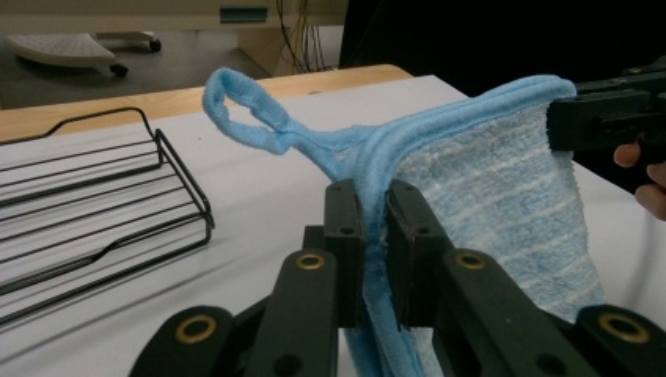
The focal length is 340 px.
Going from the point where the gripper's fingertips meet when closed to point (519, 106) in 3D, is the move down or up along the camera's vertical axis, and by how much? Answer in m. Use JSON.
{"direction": "up", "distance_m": 0.039}

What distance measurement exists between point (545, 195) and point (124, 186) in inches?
12.42

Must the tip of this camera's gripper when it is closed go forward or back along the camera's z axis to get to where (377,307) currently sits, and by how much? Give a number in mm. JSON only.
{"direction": "back", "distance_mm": 23}

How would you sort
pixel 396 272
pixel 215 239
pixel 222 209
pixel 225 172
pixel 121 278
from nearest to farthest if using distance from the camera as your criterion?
pixel 396 272, pixel 121 278, pixel 215 239, pixel 222 209, pixel 225 172

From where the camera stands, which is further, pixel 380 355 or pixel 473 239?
pixel 473 239

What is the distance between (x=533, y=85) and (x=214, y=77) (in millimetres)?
125

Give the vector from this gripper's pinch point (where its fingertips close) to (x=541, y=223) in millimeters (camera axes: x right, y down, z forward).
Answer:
(74, 8, 25)

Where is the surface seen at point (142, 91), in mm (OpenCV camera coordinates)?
(-839, -425, 1495)

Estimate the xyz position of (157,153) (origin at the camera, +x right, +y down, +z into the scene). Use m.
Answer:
(-0.164, -0.033, 0.319)

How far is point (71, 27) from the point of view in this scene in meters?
1.103

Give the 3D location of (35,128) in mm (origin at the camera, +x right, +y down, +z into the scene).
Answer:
(-313, -63, 356)

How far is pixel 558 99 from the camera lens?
0.474 ft

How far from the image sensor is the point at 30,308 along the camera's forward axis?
0.211 metres

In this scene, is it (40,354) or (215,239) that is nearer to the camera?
(40,354)

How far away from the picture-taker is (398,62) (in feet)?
4.890

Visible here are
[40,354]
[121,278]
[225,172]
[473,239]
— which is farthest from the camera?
[225,172]

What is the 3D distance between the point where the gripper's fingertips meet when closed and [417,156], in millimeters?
26

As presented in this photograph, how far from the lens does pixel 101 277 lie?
23.4 cm

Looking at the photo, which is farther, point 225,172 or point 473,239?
point 225,172

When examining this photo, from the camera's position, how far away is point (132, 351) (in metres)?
0.205

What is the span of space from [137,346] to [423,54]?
1.483m

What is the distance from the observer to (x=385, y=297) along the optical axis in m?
0.090

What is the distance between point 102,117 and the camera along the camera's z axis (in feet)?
1.278

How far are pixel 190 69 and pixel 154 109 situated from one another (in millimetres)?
1496

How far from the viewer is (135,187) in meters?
0.301

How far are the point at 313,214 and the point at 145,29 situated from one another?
128.6 cm

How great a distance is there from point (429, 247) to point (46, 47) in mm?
1870
